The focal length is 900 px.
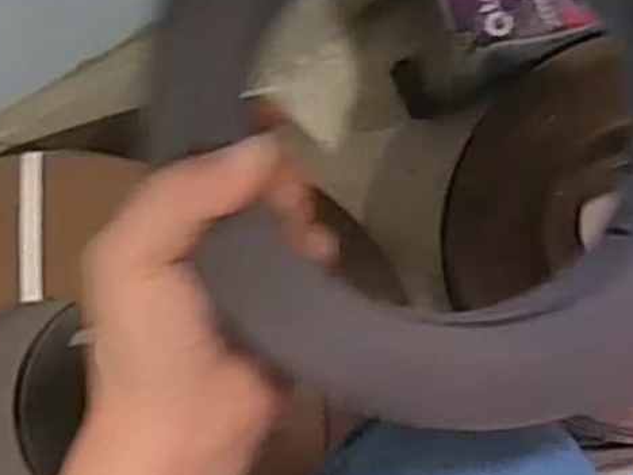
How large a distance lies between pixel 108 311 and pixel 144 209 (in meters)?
0.04

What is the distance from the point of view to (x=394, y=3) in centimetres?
63.1

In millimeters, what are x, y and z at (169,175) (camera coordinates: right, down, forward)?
(-50, -22, 318)

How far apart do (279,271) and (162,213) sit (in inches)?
2.03

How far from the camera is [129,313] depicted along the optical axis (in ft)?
1.05

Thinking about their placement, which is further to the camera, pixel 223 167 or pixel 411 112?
pixel 411 112

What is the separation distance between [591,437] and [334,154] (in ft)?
0.89

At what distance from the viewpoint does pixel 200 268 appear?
1.090 feet

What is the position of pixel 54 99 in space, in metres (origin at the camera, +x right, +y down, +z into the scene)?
(-0.160, -0.086, 0.573)

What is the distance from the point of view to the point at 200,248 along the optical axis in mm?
330

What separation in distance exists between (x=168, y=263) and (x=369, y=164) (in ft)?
1.20

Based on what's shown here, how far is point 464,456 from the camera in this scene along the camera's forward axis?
1.309 ft

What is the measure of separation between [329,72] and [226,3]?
0.34 metres

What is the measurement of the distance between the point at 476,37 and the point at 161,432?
0.38 m

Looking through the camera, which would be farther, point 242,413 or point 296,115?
point 296,115

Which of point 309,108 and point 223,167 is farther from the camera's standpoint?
point 309,108

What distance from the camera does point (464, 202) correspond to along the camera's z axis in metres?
0.62

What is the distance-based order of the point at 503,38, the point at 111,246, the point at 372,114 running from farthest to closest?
the point at 372,114
the point at 503,38
the point at 111,246

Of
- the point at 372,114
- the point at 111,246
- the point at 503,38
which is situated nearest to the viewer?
the point at 111,246

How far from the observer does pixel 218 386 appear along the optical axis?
0.34m

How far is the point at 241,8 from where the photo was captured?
1.133 feet

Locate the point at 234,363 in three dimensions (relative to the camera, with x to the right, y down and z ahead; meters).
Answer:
(-0.029, 0.045, 0.339)

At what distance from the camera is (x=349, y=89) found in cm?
66.9
